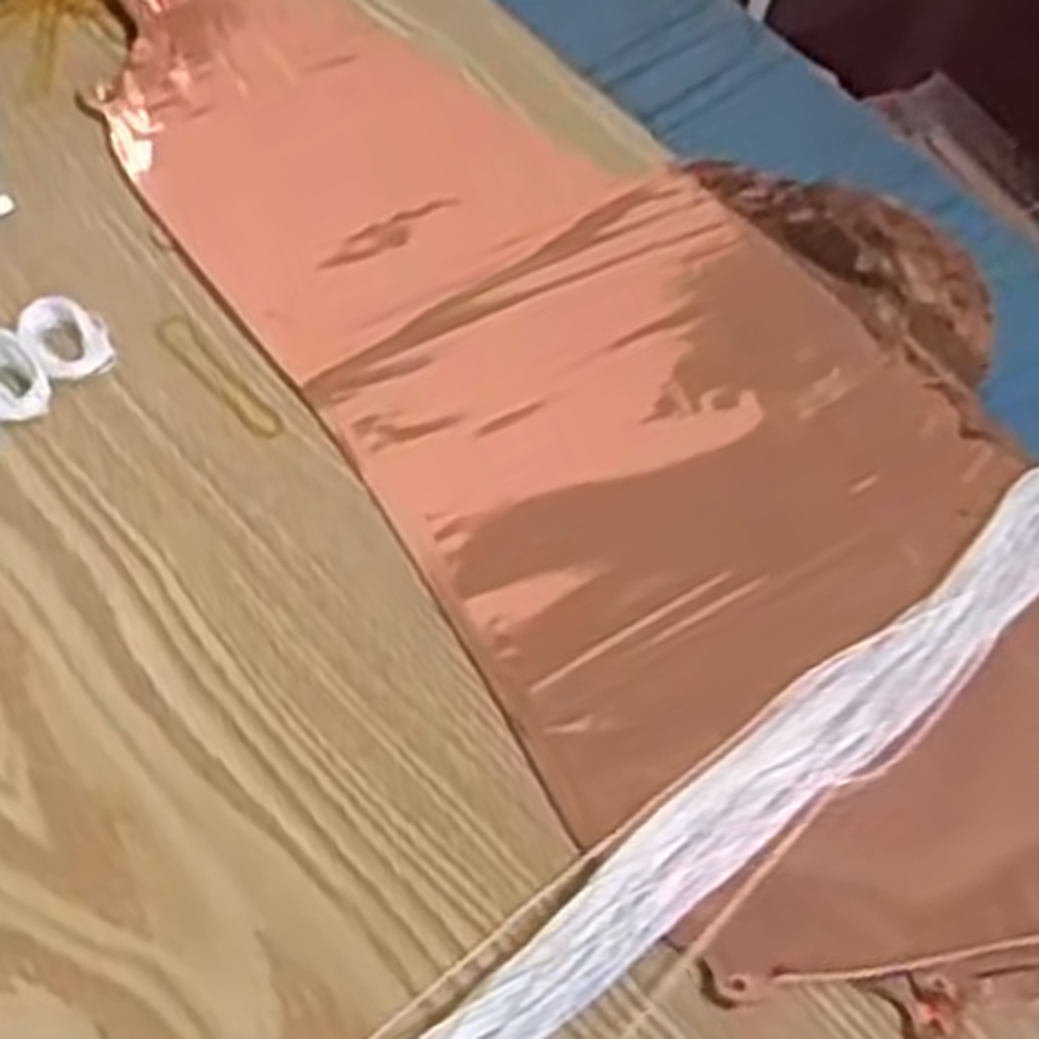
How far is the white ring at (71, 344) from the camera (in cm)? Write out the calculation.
Edge pixels: (36, 300), (99, 373)
Actual size ≈ 2.8 cm
Size in pixels = √((99 - 36)² + (373 - 300)²) = 96 px
Focal length ≈ 1600 px
Distance = focal length × actual size / size in pixels = 1600 × 2.8 / 96 = 46.7 cm
